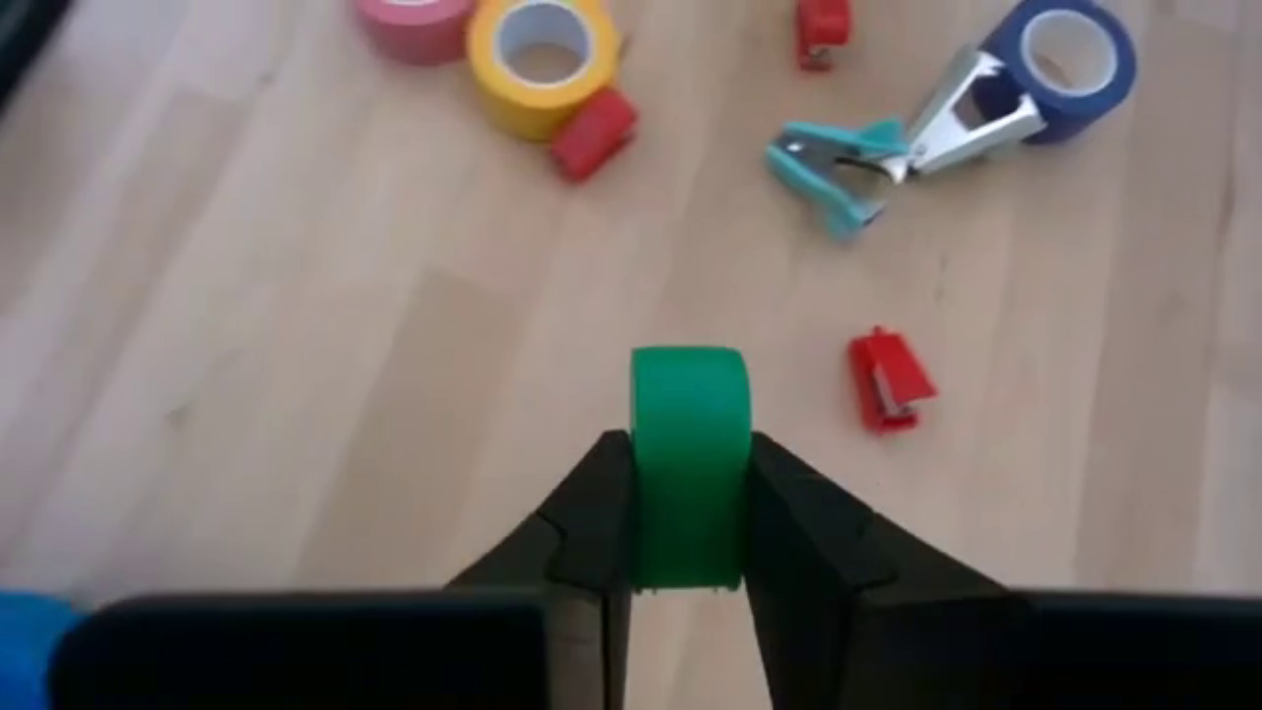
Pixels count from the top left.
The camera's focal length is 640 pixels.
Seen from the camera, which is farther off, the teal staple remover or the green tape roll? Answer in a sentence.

The more distant is the teal staple remover.

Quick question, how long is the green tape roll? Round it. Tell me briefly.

Around 4 centimeters, longest side.

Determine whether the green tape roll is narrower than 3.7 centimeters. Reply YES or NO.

YES

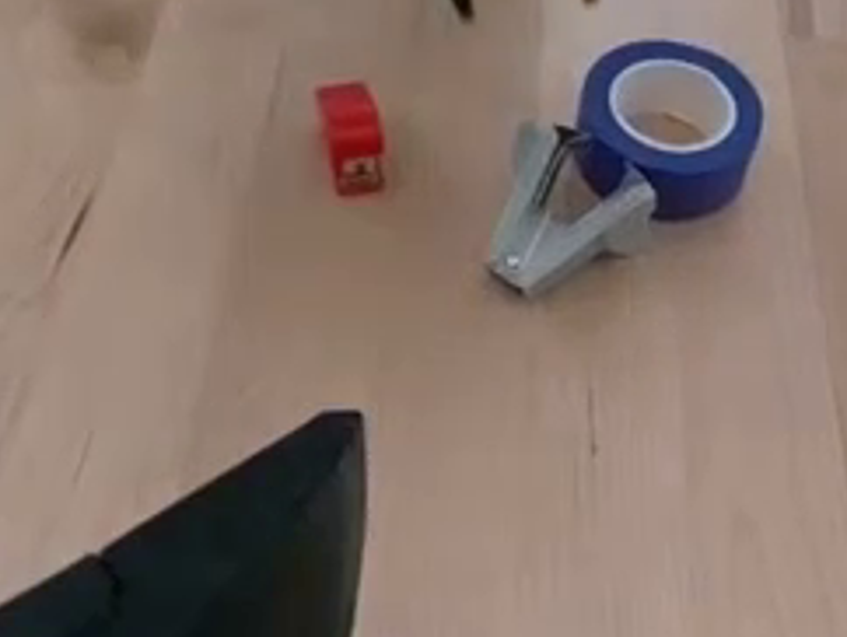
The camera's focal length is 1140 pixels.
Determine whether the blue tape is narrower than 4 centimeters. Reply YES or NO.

NO

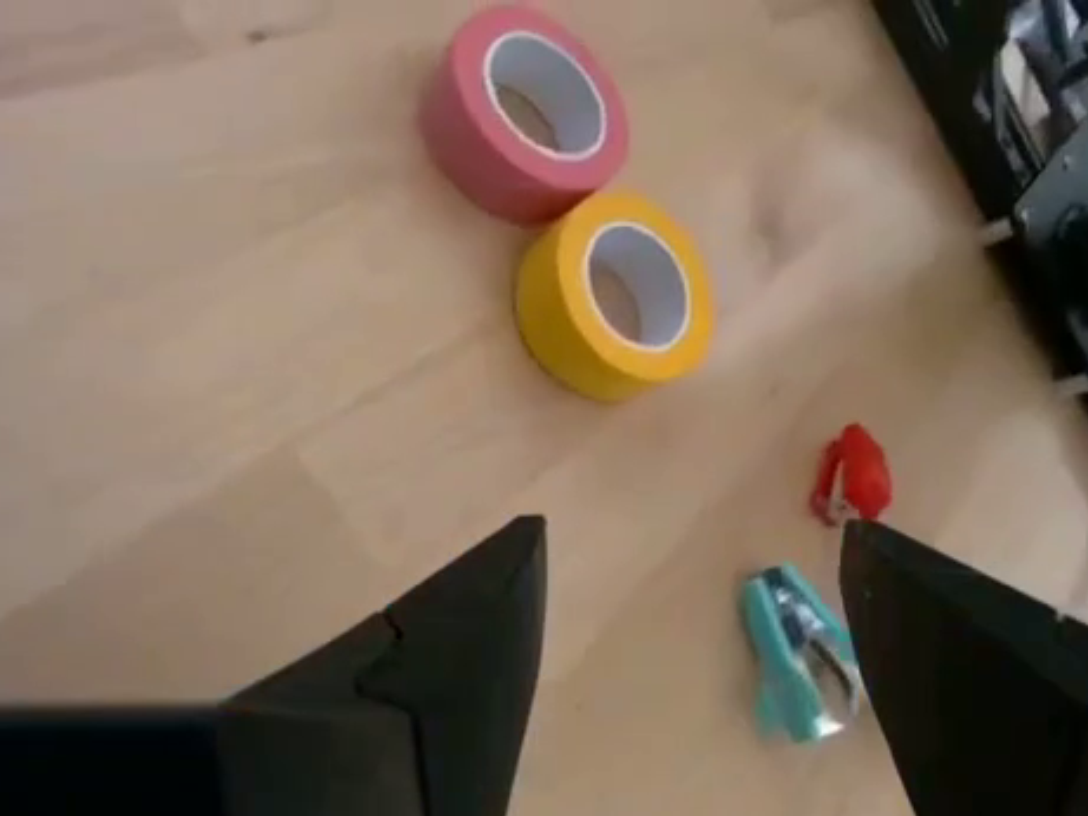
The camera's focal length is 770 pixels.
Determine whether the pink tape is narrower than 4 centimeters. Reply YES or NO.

NO

